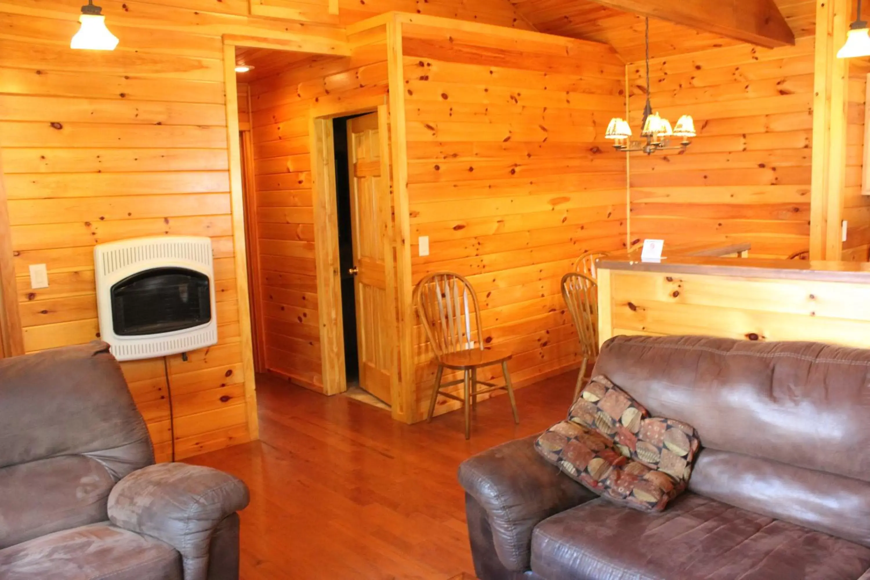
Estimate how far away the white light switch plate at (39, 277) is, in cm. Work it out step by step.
Edges: (38, 263), (38, 288)
Actual size ~ 11.8 cm
Apparent size = 288 - 263 = 25 px
Focal length ~ 780 px
Depth = focal length * actual size / apparent size = 780 * 11.8 / 25 = 368.2 cm
